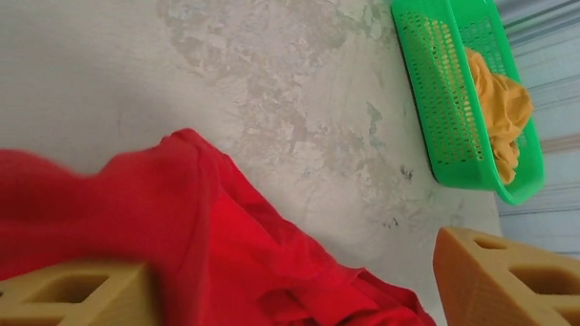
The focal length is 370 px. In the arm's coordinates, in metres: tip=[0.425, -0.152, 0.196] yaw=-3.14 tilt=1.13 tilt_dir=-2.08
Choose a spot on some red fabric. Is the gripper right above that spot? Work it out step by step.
Red fabric: pixel (243, 276)
Going straight down, the gripper lands at: (76, 266)
Gap right in the picture ≈ 0.089 m
Gap up in the picture ≈ -0.002 m
Picture right, in the arm's axes = (cos(yaw), sin(yaw)) = (cos(-3.14), sin(-3.14)) = (-1.000, -0.002)
Picture up, in the arm's axes = (-sin(yaw), cos(yaw)) = (0.002, -1.000)
Move = gap right · picture right + gap up · picture up = 0.089 · (-1.000, -0.002) + (-0.002) · (0.002, -1.000) = (-0.089, 0.002) m
New position = tip + move = (0.425, -0.152) + (-0.089, 0.002) = (0.336, -0.150) m
Distance to move = √((-0.089)² + 0.002²) = 0.089 m
Lined up (within 0.02 m)? 0.089 ≥ 0.02, so no
